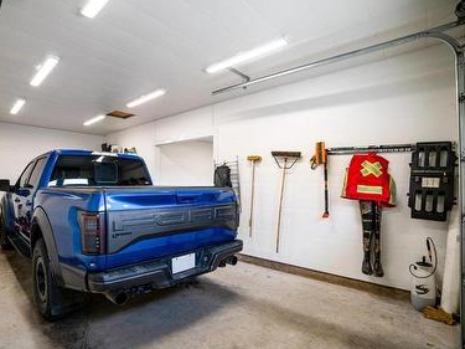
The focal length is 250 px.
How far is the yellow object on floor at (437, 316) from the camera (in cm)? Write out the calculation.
Edges: (421, 311), (456, 322)
Real span ≈ 37.3 cm
Span in pixels = √((456 − 421)² + (322 − 311)²) = 37 px
Distance from the camera = focal length × real span ÷ span in pixels = 250 × 37.3 ÷ 37 = 252.0 cm
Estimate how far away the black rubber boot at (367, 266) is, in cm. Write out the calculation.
Edges: (367, 255), (367, 275)
Real span ≈ 25.4 cm
Span in pixels = 275 − 255 = 20 px
Distance from the camera = focal length × real span ÷ span in pixels = 250 × 25.4 ÷ 20 = 317.5 cm
